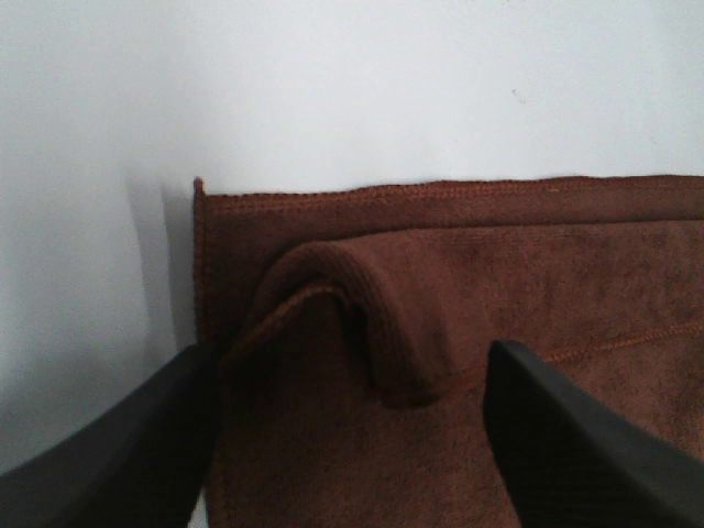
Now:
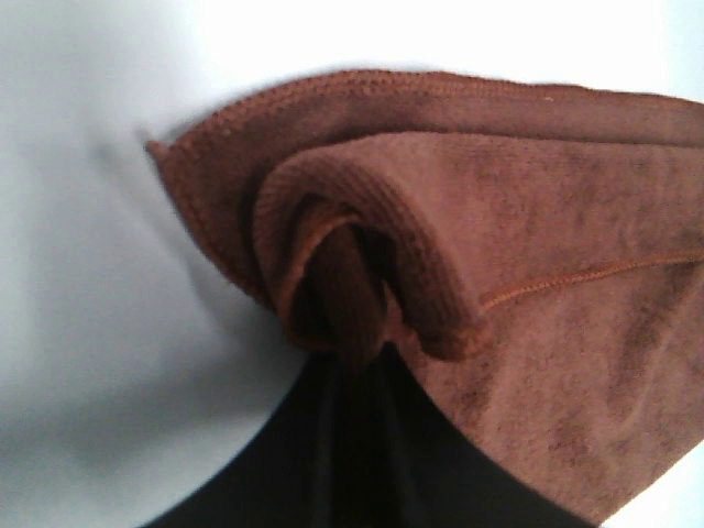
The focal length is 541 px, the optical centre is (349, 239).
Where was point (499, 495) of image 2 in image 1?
on the gripper
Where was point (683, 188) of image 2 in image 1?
out of view
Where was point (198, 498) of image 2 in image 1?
on the gripper
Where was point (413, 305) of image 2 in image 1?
moved
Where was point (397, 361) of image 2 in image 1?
on the gripper
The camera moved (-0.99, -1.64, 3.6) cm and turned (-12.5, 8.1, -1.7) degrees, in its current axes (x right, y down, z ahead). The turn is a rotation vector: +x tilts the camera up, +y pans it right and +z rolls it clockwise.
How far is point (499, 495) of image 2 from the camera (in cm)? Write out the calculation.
In image 1: it moves with the camera, so can't triangulate
Depth by eye ≈ 6.5 cm
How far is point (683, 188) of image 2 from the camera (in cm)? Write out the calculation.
In image 1: out of view, so can't triangulate
Depth by eye ≈ 20.2 cm
